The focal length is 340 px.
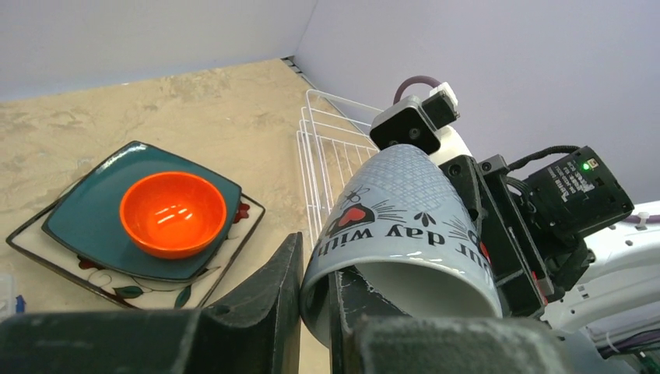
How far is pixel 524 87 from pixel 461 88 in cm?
12.1

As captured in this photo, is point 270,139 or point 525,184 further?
point 270,139

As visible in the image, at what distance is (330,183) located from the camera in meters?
0.684

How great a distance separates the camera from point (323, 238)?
4.84 inches

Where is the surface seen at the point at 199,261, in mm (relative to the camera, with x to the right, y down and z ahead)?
(-163, 88, 405)

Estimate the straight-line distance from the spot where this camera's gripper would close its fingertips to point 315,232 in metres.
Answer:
0.445

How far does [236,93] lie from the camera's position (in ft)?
2.393

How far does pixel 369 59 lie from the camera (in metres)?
0.831

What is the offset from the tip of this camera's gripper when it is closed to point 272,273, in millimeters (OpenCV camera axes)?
(-11, 1, -48)

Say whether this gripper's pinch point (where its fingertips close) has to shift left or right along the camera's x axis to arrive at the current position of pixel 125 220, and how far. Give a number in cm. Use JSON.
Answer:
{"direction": "left", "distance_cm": 21.5}

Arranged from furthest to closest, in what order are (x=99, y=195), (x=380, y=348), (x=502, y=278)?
(x=99, y=195)
(x=502, y=278)
(x=380, y=348)

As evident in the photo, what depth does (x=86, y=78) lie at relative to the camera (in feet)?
1.828

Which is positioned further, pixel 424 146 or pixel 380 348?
pixel 424 146

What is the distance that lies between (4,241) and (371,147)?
669 millimetres

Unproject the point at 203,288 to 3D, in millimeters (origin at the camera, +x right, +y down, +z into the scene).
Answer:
(-157, 120, 401)

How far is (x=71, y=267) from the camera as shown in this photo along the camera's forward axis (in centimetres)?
35.8

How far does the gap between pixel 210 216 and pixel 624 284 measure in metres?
0.514

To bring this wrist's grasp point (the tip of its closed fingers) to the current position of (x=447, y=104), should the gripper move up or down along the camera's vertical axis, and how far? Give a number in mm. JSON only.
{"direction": "up", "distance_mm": 85}

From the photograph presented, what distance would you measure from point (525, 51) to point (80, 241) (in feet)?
2.519

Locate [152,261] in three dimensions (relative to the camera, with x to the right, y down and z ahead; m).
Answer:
(-0.209, 0.084, 0.385)

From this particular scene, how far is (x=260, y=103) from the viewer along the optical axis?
0.744m

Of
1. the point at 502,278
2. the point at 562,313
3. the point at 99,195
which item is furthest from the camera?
the point at 562,313

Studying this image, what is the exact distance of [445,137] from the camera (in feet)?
0.821

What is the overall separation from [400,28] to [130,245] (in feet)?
2.250

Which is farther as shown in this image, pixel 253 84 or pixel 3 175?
pixel 253 84

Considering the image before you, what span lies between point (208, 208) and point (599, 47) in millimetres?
685

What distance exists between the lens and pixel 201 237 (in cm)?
39.8
